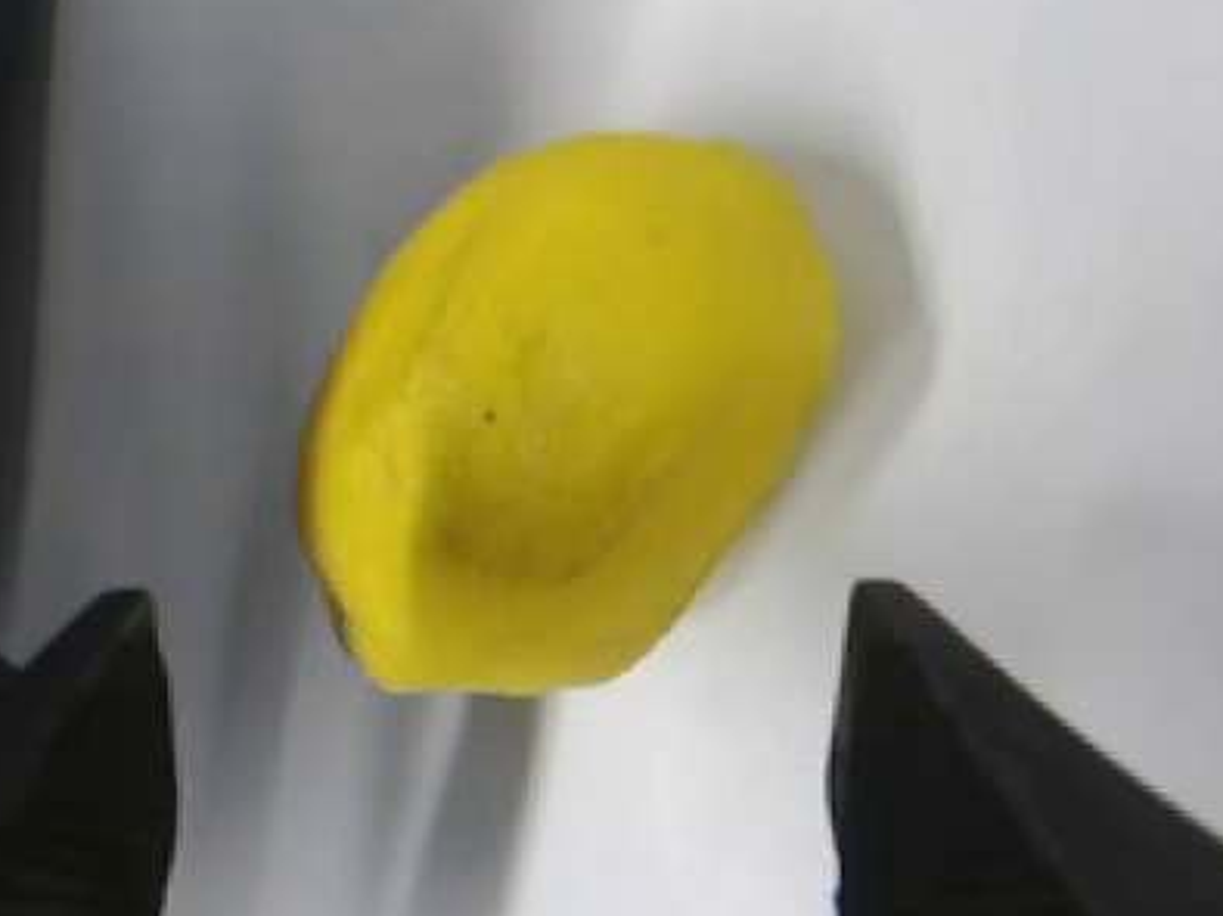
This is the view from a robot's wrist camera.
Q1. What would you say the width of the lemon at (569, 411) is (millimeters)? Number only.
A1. 65

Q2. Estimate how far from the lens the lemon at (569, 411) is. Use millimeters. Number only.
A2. 141

